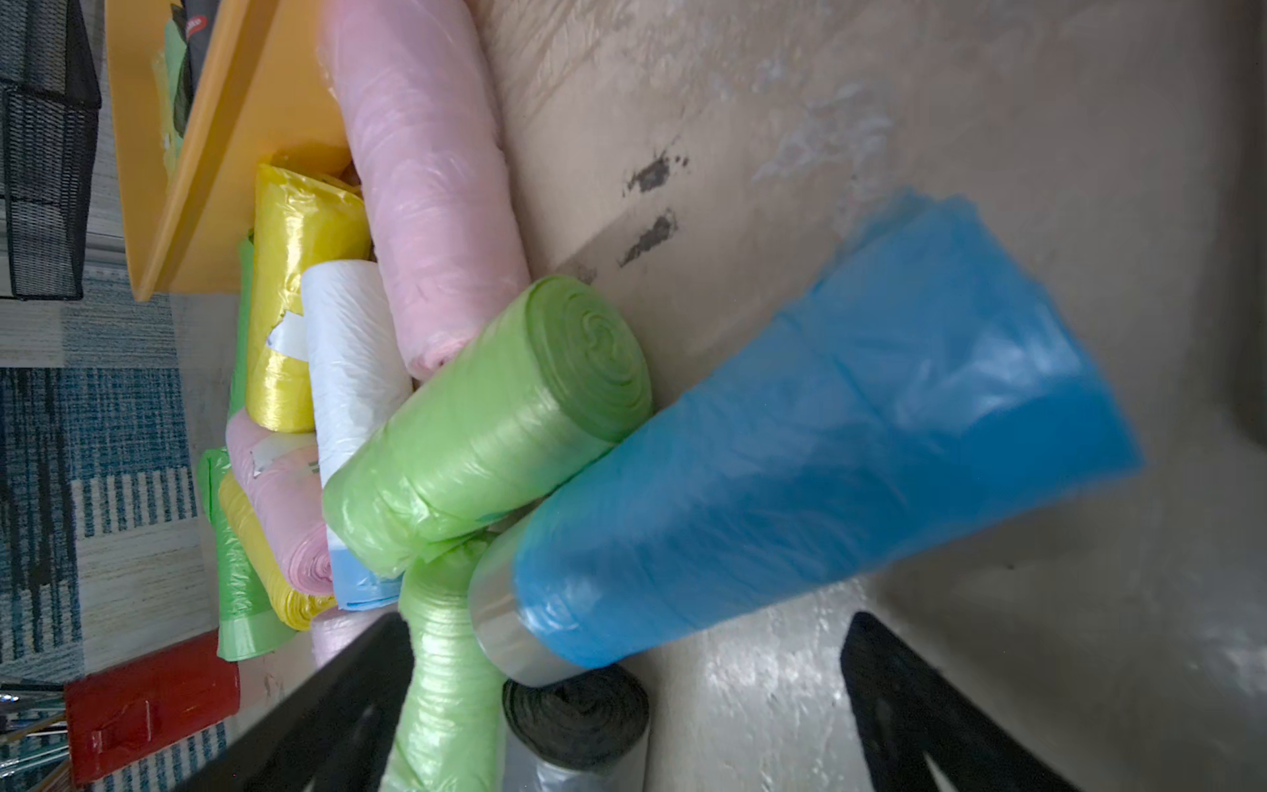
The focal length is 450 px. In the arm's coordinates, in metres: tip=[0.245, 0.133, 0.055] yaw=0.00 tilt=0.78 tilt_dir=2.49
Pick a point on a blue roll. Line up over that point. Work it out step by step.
Blue roll: pixel (822, 467)
Where the gripper would land: (650, 630)
Gap right in the picture ≈ 0.037 m
Gap up in the picture ≈ 0.039 m
Picture right, in the arm's axes = (cos(yaw), sin(yaw)) = (cos(0.00), sin(0.00)) = (1.000, 0.000)
Picture up, in the arm's axes = (-sin(yaw), cos(yaw)) = (0.000, 1.000)
Move = gap right * picture right + gap up * picture up = 0.037 * (1.000, 0.000) + 0.039 * (0.000, 1.000) = (0.037, 0.039) m
Target = tip + move = (0.245, 0.133) + (0.037, 0.039) = (0.282, 0.172) m
Length of the move = sqrt(0.037^2 + 0.039^2) = 0.054 m
Lined up before moving (within 0.02 m)? 0.054 >= 0.02, so no
